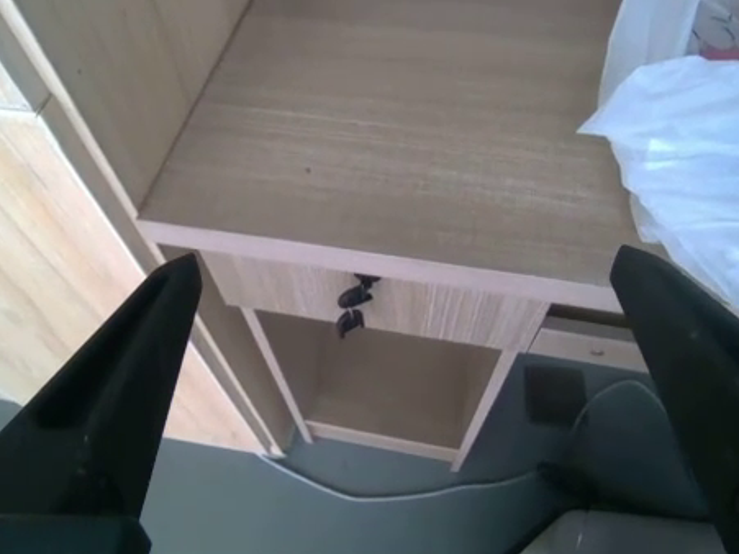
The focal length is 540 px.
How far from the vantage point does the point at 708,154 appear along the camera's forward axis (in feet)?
0.952

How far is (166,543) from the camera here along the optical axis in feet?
2.855

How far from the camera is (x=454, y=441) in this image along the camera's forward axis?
827 mm

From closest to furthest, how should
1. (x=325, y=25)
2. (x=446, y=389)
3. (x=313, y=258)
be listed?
(x=313, y=258) → (x=325, y=25) → (x=446, y=389)

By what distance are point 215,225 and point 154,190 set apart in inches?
2.38

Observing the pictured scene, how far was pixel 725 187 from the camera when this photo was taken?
0.979 ft

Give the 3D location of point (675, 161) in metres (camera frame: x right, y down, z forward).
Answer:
(0.167, -0.063, 0.297)

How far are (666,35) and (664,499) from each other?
0.789 metres

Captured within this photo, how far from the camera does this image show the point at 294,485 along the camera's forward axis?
2.982ft

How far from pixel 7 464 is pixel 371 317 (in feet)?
1.277

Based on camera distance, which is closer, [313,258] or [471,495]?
[313,258]

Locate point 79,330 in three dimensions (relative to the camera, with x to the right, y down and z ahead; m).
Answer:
(-0.297, 0.055, 0.536)

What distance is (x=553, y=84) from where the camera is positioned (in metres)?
0.447

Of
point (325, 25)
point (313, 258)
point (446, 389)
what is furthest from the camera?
point (446, 389)

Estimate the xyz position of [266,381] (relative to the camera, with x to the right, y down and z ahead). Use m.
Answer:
(-0.142, 0.143, 0.725)

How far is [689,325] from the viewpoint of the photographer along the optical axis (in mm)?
102

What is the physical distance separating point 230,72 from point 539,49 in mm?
269

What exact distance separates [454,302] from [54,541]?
0.367 metres

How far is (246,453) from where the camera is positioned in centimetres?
94.3

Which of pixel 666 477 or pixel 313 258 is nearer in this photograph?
pixel 313 258

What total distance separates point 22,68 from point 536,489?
0.900m

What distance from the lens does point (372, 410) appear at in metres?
0.855

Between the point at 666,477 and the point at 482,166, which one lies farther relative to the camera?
the point at 666,477
